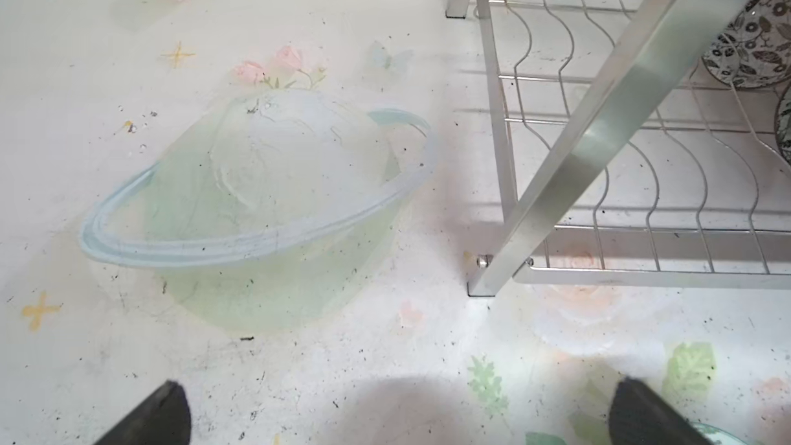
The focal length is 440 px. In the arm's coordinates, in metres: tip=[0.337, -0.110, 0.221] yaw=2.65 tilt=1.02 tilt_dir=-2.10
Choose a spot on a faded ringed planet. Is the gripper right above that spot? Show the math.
Faded ringed planet: pixel (261, 197)
Where the gripper would land: (378, 439)
Offset right in the picture ≈ -0.095 m
Offset up in the picture ≈ 0.154 m
Picture right, in the arm's axes = (cos(yaw), sin(yaw)) = (cos(2.65), sin(2.65)) = (-0.882, 0.472)
Picture up, in the arm's axes = (-sin(yaw), cos(yaw)) = (-0.472, -0.882)
Move = offset right * picture right + offset up * picture up = -0.095 * (-0.882, 0.472) + 0.154 * (-0.472, -0.882) = (0.011, -0.181) m
New position = tip + move = (0.337, -0.110) + (0.011, -0.181) = (0.348, -0.291) m
Distance to move = sqrt(0.011^2 + (-0.181)^2) = 0.181 m
Lined up (within 0.02 m)? 0.181 >= 0.02, so no
